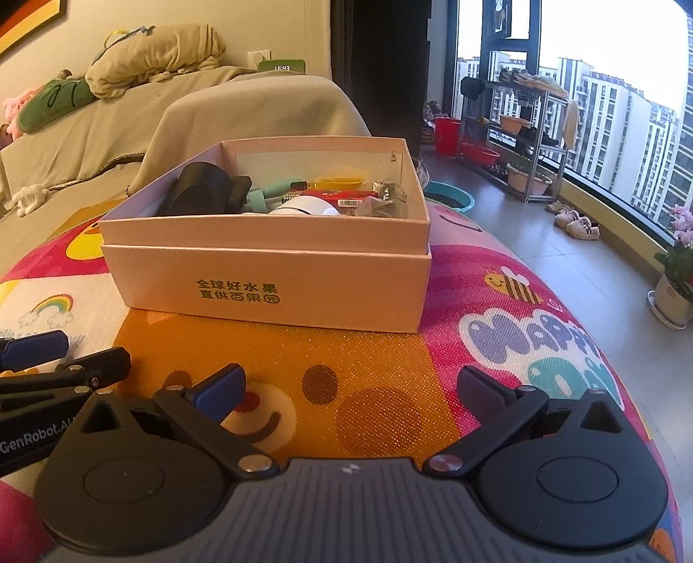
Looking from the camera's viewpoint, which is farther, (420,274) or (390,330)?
(390,330)

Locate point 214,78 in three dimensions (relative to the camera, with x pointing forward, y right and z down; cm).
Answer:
(77.1, -42.3, -66.5)

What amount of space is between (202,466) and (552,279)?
4.740 ft

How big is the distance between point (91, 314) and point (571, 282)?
152.5cm

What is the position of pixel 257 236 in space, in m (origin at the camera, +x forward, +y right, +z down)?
(0.149, -0.045, -0.028)

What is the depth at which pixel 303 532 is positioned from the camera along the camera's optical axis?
0.130 ft

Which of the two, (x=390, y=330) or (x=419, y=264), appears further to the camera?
(x=390, y=330)

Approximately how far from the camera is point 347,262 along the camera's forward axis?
0.152 m

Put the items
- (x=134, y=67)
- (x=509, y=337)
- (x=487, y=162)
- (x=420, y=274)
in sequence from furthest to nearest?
(x=487, y=162) > (x=134, y=67) > (x=509, y=337) > (x=420, y=274)

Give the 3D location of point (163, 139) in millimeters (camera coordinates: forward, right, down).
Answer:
(355, -260, -214)

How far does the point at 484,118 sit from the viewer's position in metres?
2.162

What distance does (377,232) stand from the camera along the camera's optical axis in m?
0.144

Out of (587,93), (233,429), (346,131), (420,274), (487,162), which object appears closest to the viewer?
(233,429)

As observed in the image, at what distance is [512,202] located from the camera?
1814mm

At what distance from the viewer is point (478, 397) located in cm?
10.8

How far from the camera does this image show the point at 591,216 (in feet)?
5.254

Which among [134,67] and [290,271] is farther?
[134,67]

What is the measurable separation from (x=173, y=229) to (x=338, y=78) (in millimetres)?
687

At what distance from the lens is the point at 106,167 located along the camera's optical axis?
790mm

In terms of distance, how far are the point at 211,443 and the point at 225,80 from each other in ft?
3.464

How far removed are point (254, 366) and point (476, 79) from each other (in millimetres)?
2701

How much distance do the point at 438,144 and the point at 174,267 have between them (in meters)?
2.935

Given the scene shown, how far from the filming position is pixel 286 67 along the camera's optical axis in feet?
2.648
